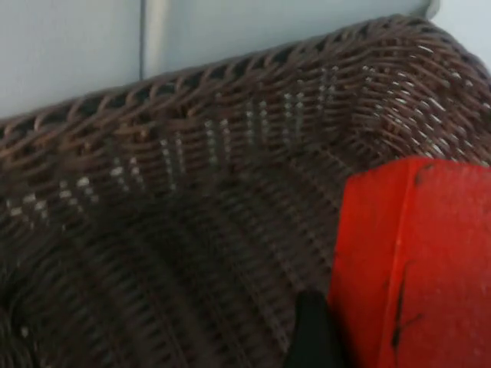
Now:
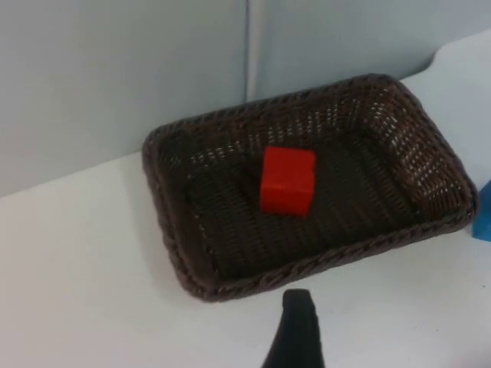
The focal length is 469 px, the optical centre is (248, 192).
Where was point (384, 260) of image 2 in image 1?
out of view
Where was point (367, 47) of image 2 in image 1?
out of view
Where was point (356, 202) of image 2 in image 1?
hidden
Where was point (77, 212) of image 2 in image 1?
out of view
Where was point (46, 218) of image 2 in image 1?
out of view
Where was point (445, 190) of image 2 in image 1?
out of view
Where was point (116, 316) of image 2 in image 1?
out of view
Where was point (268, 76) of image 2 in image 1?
[190, 18]
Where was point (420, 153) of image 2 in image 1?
out of view
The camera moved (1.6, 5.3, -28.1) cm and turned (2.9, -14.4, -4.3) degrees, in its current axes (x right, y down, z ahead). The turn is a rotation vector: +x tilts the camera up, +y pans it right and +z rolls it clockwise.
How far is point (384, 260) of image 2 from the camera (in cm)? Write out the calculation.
Match in image 1: out of view, so can't triangulate
Depth ≈ 48.5 cm
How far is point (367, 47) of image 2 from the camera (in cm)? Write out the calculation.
Match in image 1: out of view, so can't triangulate
Depth ≈ 57.1 cm
